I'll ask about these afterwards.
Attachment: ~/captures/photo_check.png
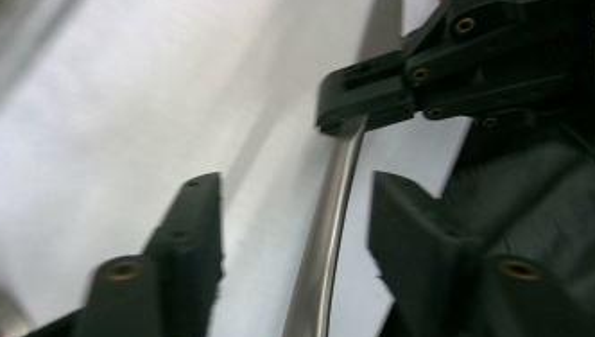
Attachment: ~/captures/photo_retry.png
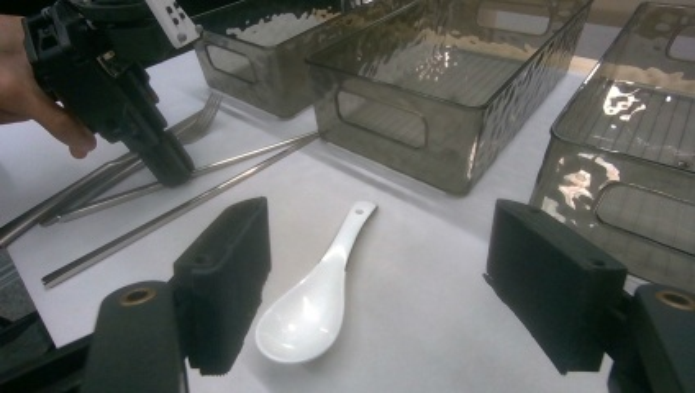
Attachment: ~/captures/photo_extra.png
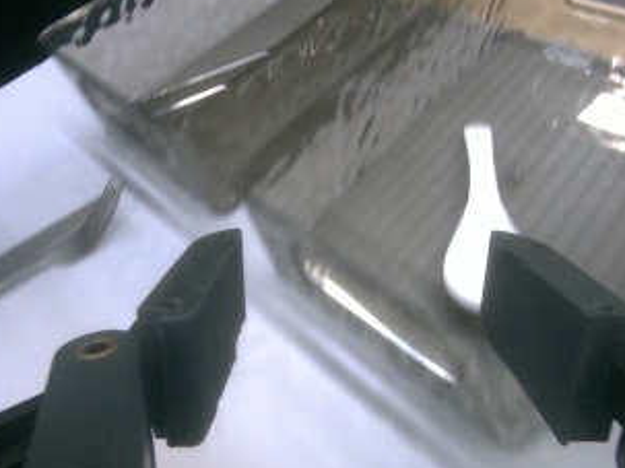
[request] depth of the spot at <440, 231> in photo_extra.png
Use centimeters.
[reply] About 24.5 centimetres from the camera.
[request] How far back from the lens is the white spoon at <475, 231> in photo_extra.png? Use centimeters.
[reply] 22.5 centimetres from the camera.
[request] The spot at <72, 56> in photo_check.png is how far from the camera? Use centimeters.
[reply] I'd say 18.3 centimetres.
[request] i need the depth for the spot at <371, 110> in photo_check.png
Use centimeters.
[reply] 16.3 centimetres.
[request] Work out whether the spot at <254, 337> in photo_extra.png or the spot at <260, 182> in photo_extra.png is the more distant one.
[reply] Looks like the spot at <260, 182> in photo_extra.png.
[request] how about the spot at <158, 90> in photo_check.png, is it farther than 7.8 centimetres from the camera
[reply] Yes
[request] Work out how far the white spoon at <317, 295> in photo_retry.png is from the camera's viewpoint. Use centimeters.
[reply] 21.1 centimetres or so.
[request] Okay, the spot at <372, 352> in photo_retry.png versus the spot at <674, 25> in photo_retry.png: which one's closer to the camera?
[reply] I'd say the spot at <372, 352> in photo_retry.png.
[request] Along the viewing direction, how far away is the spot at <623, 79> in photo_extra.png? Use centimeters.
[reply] 28.5 centimetres from the camera.
